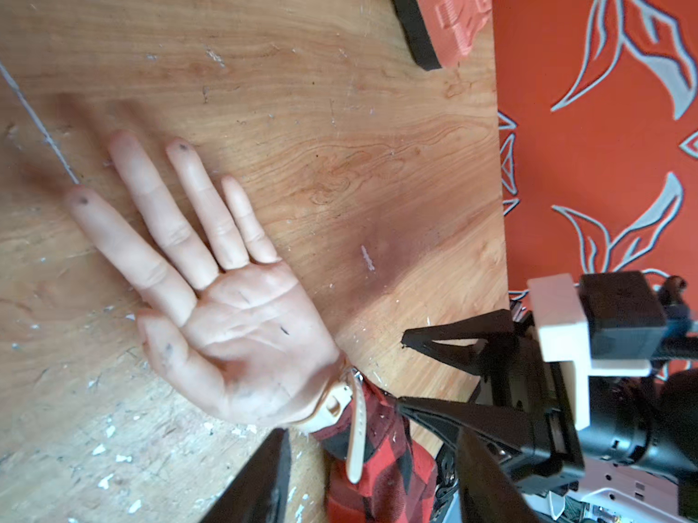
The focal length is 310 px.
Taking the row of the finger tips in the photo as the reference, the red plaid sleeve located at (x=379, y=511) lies below it.
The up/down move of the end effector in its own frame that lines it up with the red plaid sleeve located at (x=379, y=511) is 18.1 cm down.
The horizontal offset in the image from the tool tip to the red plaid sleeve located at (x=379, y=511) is 0.7 cm to the right.
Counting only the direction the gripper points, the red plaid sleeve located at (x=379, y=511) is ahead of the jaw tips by 7.3 cm.
